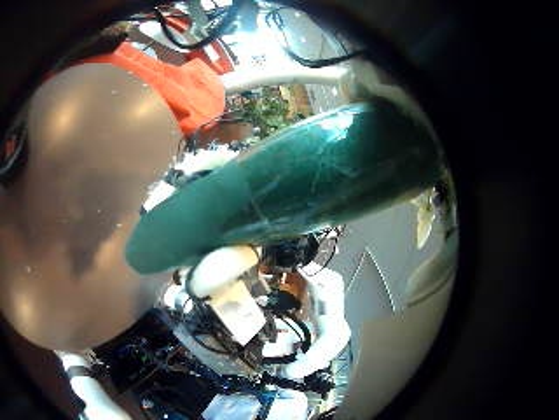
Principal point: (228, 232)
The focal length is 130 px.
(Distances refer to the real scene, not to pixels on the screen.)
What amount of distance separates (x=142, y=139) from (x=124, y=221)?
0.910ft

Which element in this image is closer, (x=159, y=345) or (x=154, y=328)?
(x=159, y=345)

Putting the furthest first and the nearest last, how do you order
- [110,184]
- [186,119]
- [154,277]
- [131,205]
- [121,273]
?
1. [186,119]
2. [154,277]
3. [131,205]
4. [121,273]
5. [110,184]

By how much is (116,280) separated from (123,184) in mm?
270

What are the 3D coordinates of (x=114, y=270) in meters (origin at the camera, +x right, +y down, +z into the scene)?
(-0.305, 0.102, 0.278)

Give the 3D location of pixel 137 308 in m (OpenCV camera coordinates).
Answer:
(-0.285, 0.242, 0.327)

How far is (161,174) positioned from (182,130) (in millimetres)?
983

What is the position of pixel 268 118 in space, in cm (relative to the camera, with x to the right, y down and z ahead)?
(60.6, -168.5, 146.4)

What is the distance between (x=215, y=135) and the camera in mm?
1919

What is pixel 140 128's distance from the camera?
1.000ft

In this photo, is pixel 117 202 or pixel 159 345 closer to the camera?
pixel 117 202

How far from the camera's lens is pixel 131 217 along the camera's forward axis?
0.331 m

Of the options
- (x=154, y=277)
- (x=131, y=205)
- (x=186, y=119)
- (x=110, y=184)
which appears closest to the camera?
(x=110, y=184)

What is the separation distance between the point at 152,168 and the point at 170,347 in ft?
2.069

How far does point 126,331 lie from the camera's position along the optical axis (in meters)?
0.309

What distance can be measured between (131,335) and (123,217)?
41.5 centimetres

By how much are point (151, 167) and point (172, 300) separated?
1.558 ft

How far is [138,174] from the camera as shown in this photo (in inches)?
13.25

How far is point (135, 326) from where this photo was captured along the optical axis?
13.84 inches

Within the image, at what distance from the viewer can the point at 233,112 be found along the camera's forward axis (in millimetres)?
2130

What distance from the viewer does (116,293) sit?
0.274 m

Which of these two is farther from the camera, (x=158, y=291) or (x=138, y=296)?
(x=158, y=291)

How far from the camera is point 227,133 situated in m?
2.327
